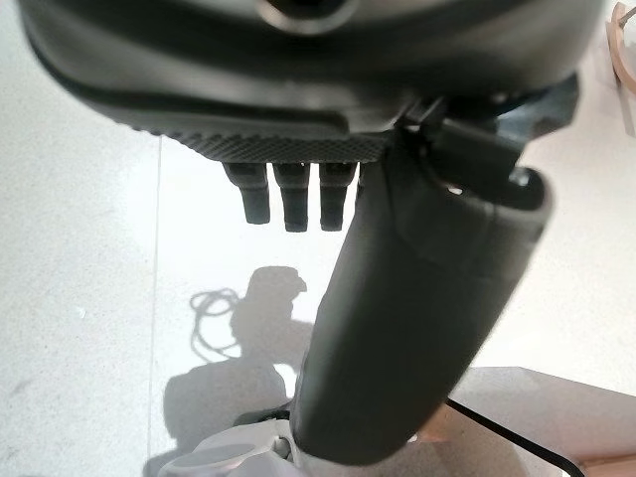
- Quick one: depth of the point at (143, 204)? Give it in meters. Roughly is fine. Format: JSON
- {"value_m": 0.57}
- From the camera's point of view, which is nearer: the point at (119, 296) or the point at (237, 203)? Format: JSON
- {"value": "point at (119, 296)"}
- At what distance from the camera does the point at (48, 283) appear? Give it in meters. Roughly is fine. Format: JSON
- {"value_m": 0.50}
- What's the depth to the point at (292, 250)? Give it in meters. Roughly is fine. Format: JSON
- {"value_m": 0.61}
